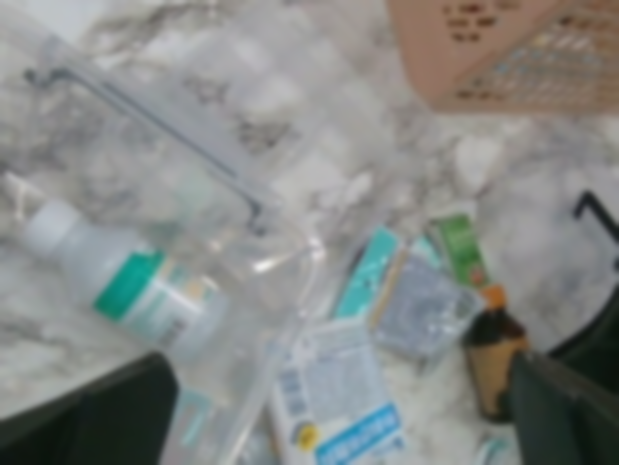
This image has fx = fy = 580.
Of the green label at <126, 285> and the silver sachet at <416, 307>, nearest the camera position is the green label.
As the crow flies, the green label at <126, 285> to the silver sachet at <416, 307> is 0.195 m.
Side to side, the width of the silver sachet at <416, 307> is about 0.065 m.
